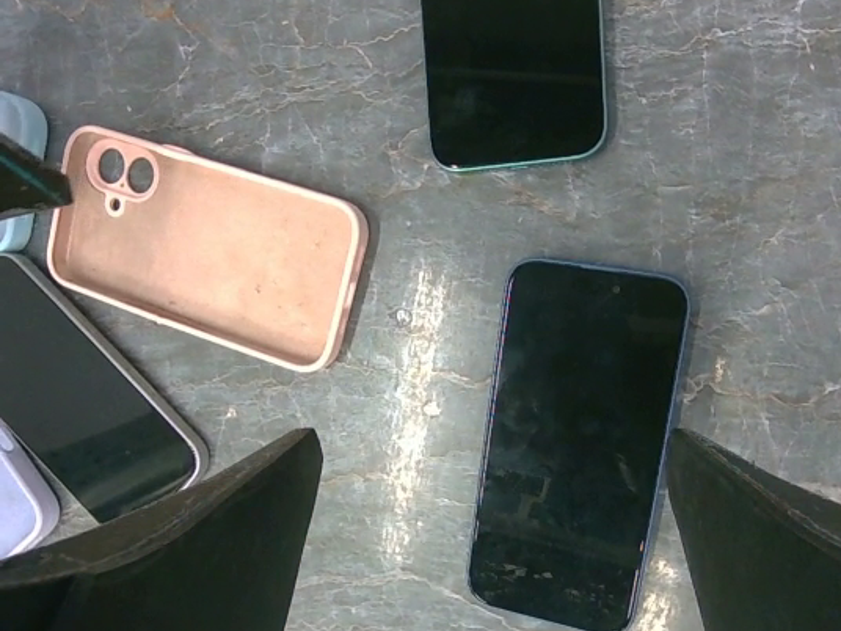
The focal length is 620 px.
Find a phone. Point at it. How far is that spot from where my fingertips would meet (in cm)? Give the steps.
Where the fingertips would meet: at (491, 443), depth ≈ 14.9 cm
Phone: at (590, 341), depth ≈ 23.7 cm
Forward = object depth − fingertip depth = 23.7 − 14.9 = 8.8 cm
Right of the fingertips ≈ 3.7 cm
Down from the fingertips ≈ -2.7 cm
Total distance = √(forward² + right² + down²) = √(8.8² + 3.7² + (-2.7)²) = 9.9 cm
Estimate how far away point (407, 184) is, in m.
0.26
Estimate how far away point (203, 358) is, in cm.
28.6
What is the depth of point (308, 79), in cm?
26.2
